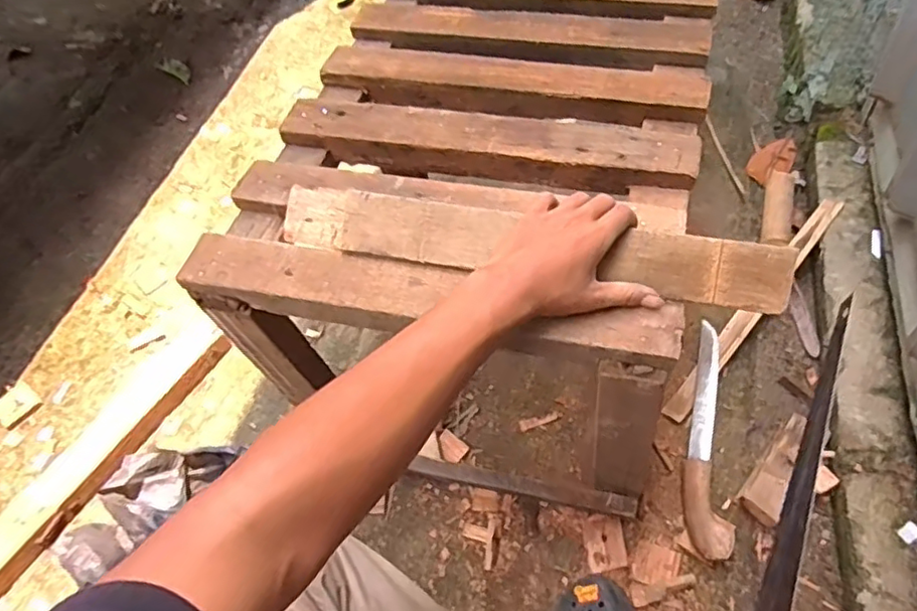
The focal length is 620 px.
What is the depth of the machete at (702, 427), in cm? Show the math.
Edge pixels: (702, 322), (721, 562)
Real size ~ 34.5 cm
Size in the image = sqrt((721 - 702)**2 + (562 - 322)**2) = 241 px
Distance = focal length * real size / size in the image = 620 * 34.5 / 241 = 88.8 cm
